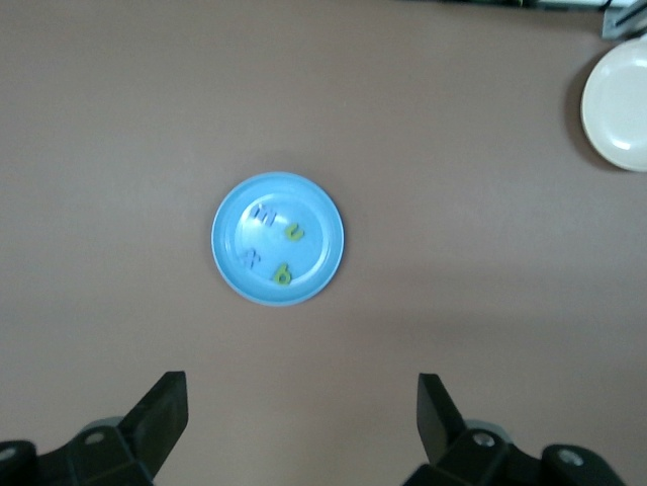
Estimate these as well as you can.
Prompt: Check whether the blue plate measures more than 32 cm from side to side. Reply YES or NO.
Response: NO

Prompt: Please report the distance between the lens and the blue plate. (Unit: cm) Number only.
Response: 61.1

